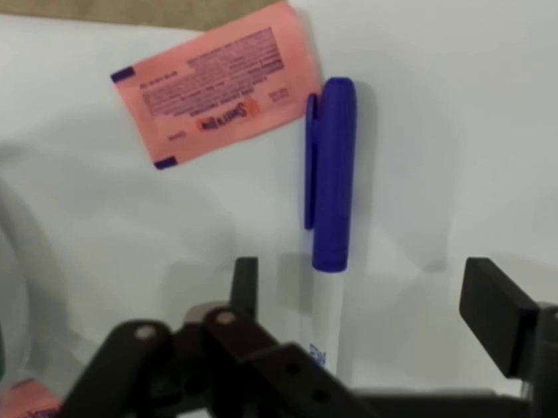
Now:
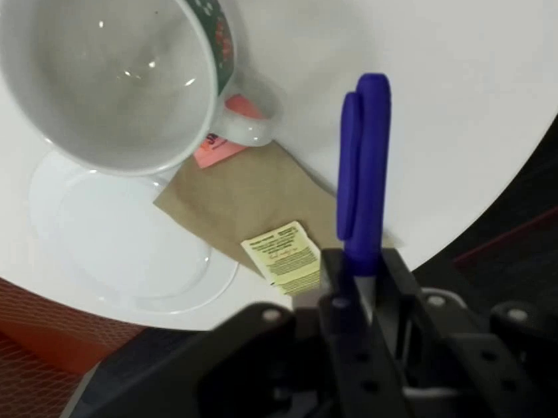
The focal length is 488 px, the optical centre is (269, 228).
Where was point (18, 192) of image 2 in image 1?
out of view
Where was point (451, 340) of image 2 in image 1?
on the gripper
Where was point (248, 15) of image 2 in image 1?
[63, 252]
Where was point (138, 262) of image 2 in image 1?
out of view
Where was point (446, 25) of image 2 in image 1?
[393, 283]
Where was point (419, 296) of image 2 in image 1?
on the gripper
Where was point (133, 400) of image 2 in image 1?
on the gripper
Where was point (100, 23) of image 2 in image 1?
out of view
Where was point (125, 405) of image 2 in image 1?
on the gripper
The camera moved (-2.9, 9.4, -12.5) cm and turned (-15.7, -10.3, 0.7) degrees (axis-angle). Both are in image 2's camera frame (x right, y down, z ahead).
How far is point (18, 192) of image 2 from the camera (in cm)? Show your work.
In image 1: out of view, so can't triangulate
Depth by eye: about 41.9 cm
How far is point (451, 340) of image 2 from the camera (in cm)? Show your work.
In image 1: it moves with the camera, so can't triangulate
Depth by eye: about 10.3 cm
